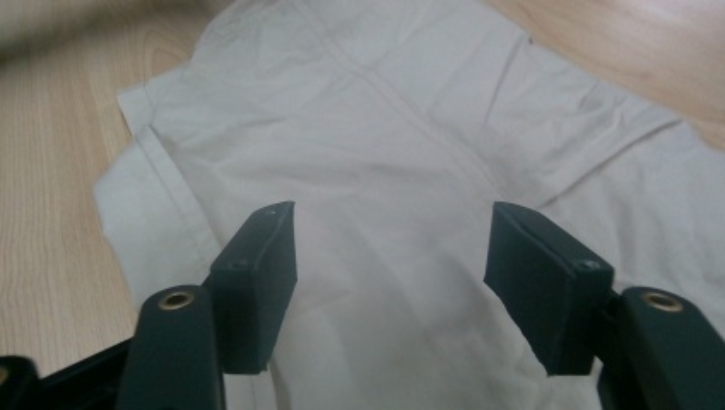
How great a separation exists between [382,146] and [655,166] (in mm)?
114

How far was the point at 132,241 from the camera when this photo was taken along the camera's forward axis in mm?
153

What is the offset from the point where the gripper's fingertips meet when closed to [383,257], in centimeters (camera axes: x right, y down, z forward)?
(0.0, 1.3, 2.9)

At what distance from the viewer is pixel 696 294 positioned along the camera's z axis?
11.9 centimetres

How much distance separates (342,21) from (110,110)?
147mm

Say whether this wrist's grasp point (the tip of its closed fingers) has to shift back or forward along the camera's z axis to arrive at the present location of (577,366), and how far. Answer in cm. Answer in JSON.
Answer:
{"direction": "back", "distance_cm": 4.4}

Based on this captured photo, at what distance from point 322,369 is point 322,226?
0.055 metres

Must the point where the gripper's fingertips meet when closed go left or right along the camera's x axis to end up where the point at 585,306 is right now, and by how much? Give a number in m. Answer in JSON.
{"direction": "right", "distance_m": 0.032}

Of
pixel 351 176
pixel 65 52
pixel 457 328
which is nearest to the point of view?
pixel 457 328

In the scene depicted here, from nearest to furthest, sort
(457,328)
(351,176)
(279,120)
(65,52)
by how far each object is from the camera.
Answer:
1. (457,328)
2. (351,176)
3. (279,120)
4. (65,52)

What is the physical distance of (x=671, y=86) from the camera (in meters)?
0.193

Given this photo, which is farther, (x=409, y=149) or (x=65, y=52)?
(x=65, y=52)

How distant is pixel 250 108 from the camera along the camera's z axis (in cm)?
19.5

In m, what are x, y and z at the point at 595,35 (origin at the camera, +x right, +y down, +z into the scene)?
(0.143, -0.103, 0.224)

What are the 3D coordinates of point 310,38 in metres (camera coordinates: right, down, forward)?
(-0.031, -0.099, 0.221)

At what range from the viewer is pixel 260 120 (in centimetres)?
18.7

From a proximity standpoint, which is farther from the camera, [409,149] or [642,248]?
[409,149]

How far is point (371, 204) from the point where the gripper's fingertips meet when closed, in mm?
43

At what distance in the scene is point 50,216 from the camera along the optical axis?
0.569 feet

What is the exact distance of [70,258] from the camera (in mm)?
159

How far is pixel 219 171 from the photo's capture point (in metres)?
0.171

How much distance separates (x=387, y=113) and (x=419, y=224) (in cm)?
6.7

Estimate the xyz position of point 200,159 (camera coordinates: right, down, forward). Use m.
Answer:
(-0.076, -0.021, 0.176)

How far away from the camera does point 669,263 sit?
0.126 metres

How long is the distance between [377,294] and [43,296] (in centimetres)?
13.5

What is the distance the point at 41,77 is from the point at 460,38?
26.6 cm

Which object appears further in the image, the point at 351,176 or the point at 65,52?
the point at 65,52
